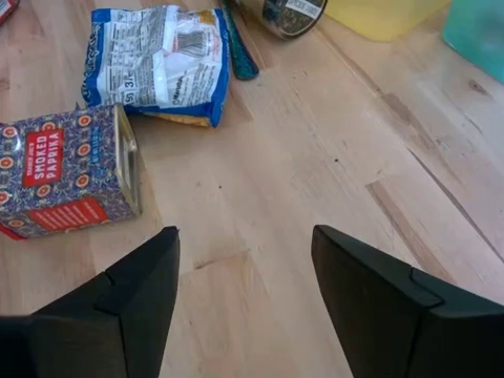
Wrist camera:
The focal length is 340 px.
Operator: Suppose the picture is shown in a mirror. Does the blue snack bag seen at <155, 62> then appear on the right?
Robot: yes
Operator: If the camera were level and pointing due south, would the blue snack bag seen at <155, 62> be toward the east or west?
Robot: east
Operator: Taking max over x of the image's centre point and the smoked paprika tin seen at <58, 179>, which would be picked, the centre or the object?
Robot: the centre
